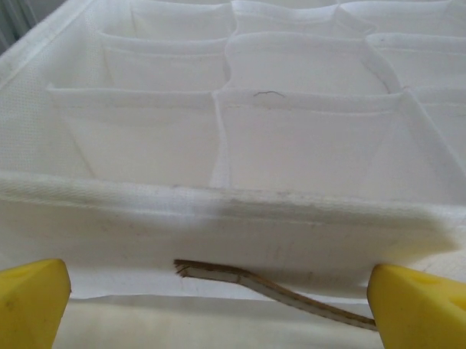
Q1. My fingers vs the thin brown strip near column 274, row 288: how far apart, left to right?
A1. Right 1.9 cm

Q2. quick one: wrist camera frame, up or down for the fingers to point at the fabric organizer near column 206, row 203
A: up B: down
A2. A

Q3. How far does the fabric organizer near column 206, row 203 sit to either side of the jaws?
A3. Left 0.3 cm

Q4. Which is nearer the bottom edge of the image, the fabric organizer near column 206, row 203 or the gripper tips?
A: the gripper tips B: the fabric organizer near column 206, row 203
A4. A

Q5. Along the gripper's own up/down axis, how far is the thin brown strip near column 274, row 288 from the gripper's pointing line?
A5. Down 0.9 cm

